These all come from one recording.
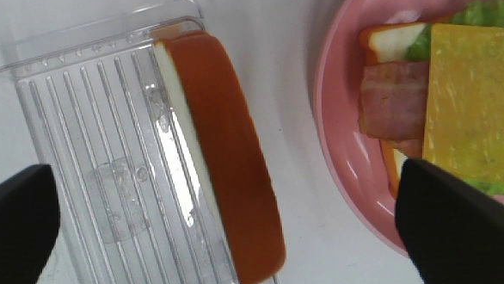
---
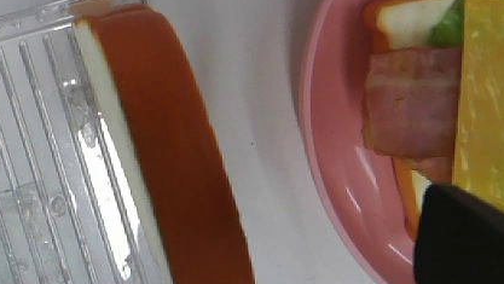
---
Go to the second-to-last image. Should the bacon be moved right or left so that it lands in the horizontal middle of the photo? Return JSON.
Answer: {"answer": "left"}
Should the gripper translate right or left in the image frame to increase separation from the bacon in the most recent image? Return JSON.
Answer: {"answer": "left"}
